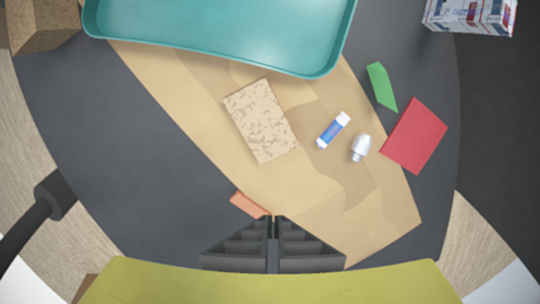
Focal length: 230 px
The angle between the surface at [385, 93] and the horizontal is 90°.
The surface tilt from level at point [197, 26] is 0°.
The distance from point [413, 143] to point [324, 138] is 14 cm.
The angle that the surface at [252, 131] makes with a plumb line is 90°.
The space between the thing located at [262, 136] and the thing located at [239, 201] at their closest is 6 cm.
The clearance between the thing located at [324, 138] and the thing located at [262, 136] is 2 cm.
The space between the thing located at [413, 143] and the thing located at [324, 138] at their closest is 7 cm.
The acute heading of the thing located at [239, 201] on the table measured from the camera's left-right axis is 43°.
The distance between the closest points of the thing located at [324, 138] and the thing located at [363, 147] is 2 cm.
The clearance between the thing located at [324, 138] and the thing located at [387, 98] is 4 cm.
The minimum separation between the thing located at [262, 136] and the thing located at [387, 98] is 11 cm.
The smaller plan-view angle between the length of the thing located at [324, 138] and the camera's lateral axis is 52°.
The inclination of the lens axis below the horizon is 65°.
